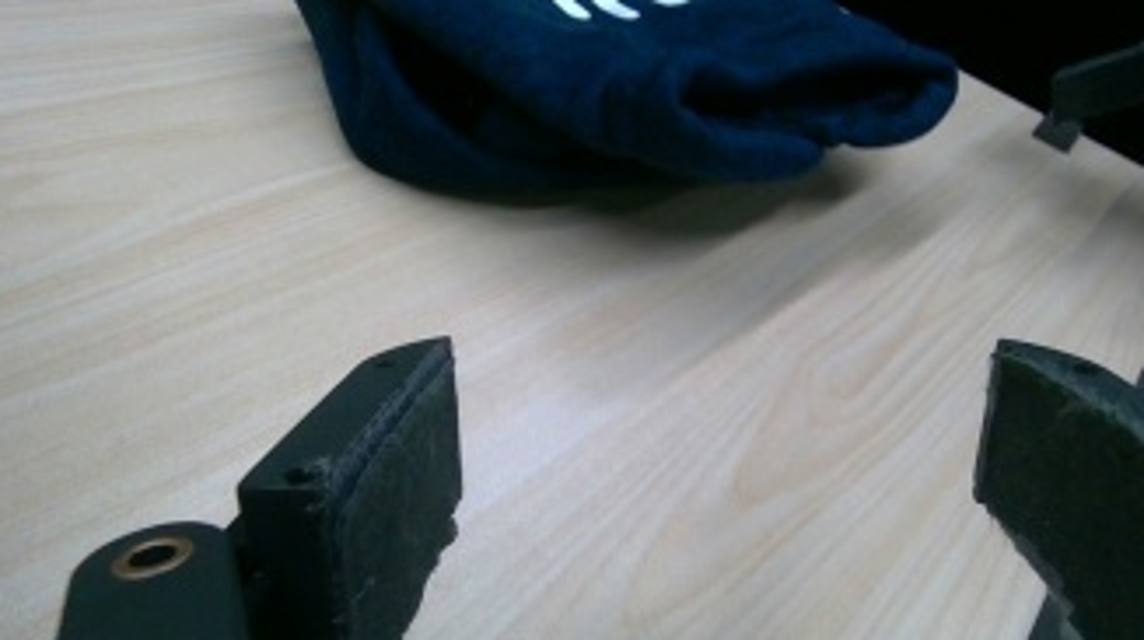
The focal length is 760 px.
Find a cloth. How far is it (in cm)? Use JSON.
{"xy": [575, 50], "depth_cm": 20.9}
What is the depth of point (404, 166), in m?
0.228
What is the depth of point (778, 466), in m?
0.187
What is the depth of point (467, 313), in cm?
19.9
